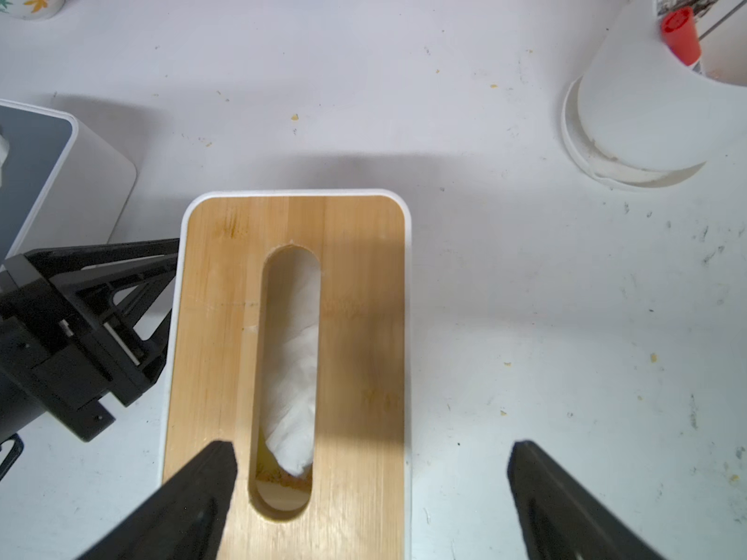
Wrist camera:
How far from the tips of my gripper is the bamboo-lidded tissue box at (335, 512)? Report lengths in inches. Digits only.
2.1

